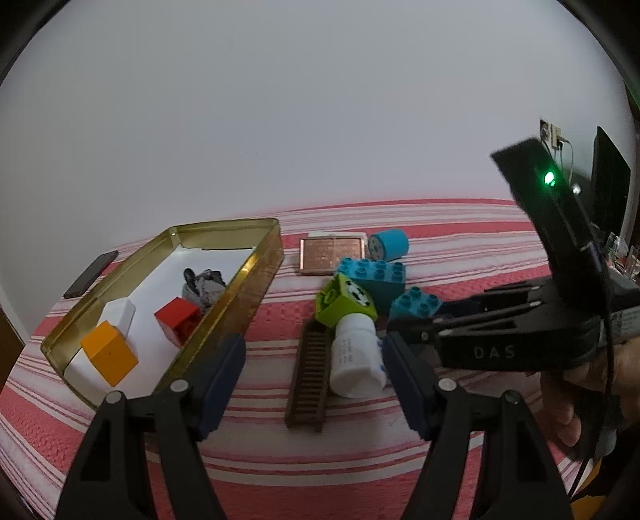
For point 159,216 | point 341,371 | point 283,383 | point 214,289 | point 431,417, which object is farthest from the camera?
point 159,216

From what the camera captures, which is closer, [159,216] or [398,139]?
[398,139]

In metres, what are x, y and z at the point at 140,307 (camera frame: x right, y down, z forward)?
(-0.211, 0.041, 0.240)

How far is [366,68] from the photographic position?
1.099 feet

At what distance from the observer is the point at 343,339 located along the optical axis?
6.38 inches

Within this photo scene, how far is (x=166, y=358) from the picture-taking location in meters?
0.18

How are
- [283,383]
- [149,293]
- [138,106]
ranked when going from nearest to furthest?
[283,383] → [149,293] → [138,106]

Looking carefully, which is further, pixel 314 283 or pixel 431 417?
pixel 314 283

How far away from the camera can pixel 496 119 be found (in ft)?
1.15

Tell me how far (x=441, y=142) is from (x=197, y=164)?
522 mm

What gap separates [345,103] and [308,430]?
490mm

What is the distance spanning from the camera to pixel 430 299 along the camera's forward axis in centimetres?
17.2

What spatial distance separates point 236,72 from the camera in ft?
1.12

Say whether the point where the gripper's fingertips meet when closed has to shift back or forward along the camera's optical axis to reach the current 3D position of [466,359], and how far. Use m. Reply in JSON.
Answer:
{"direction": "back", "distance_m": 0.022}

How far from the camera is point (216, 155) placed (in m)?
0.45

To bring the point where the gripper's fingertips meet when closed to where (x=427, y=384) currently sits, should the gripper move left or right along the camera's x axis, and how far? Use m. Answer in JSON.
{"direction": "right", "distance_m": 0.040}

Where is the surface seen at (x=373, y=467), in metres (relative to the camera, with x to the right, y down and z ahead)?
(0.034, 0.113, 0.107)

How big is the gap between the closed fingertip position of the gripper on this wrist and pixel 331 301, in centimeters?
6.3

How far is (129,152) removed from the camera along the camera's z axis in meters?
0.42

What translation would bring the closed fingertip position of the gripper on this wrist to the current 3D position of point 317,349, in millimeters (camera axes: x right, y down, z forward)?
(2, 23, 49)

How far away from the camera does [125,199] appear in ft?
1.62

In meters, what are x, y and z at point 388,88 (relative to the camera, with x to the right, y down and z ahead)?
(0.139, -0.351, 0.355)

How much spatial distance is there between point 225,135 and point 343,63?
0.899ft

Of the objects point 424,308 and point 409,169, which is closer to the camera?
point 424,308

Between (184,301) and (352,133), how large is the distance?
1.350ft

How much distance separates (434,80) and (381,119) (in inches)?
5.97
